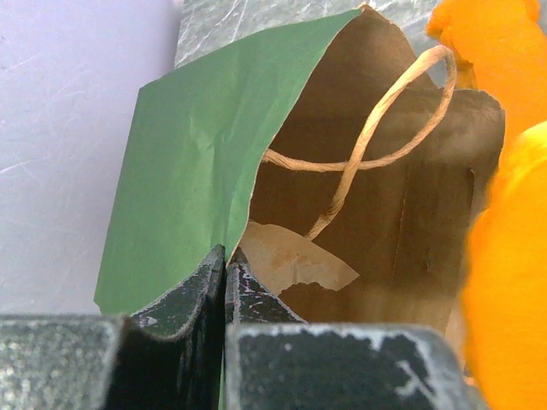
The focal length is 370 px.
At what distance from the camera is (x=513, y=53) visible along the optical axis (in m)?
0.280

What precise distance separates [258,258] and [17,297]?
0.311m

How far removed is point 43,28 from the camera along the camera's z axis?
1.264 feet

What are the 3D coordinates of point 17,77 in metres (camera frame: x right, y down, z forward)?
(-0.263, -0.131, 0.356)

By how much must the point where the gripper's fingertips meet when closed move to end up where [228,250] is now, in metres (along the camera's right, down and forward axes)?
(0.003, -0.003, -0.021)

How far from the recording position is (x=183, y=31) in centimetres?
54.0

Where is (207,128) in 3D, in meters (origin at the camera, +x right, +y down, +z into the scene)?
(-0.031, -0.036, 0.171)

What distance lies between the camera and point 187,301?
0.088 m

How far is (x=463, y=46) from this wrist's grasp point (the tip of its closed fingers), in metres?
0.264

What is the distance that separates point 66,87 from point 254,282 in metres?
0.411

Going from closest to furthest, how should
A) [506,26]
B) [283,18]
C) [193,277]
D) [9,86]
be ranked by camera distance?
1. [193,277]
2. [506,26]
3. [9,86]
4. [283,18]

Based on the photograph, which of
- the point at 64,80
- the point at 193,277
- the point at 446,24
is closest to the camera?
the point at 193,277

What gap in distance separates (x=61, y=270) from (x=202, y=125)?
30.5 centimetres

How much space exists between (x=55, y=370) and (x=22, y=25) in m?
0.463

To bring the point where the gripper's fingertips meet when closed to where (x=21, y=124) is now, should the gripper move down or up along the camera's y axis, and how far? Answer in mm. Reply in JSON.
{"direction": "up", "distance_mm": 101}

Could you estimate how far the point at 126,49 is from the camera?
490mm

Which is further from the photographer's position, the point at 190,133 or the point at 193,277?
the point at 190,133

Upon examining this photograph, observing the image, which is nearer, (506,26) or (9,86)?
(506,26)

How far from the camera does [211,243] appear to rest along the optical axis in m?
0.148

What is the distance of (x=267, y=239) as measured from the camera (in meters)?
0.156

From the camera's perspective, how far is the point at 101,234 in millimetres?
428

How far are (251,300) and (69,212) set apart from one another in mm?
378

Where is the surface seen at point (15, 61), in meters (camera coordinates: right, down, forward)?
(-0.265, -0.148, 0.356)

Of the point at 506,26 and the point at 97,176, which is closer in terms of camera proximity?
the point at 506,26

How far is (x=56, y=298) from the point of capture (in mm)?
373

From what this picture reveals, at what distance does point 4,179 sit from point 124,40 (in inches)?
10.12

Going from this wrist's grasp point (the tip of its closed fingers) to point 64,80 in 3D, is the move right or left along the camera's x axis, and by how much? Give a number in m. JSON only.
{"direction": "left", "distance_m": 0.221}
